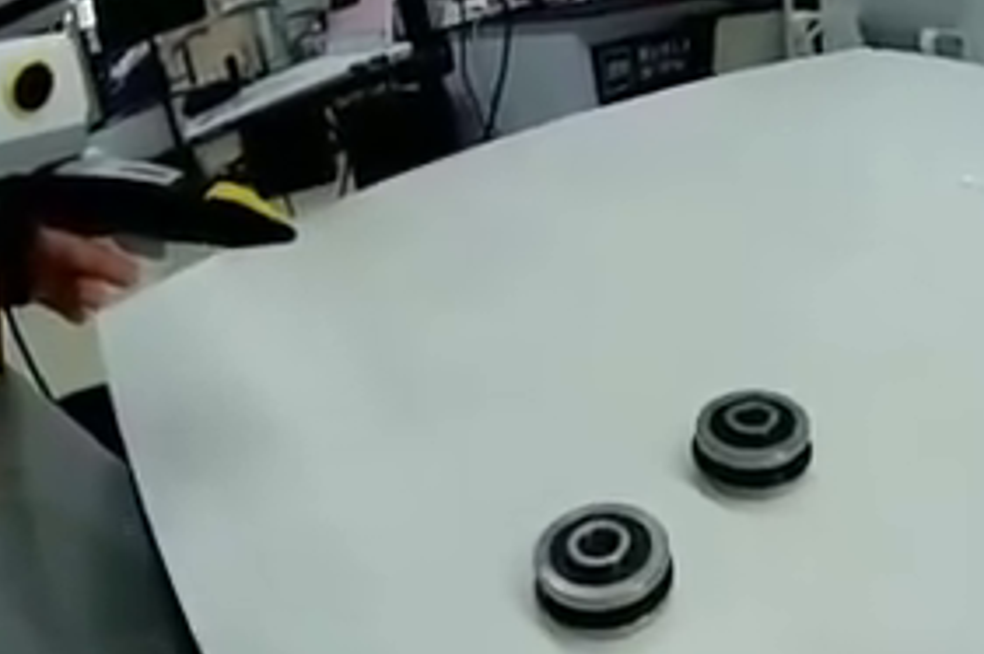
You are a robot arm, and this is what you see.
From the image, the width of the small metal wheel at x=604, y=554 is estimated at 4 cm.
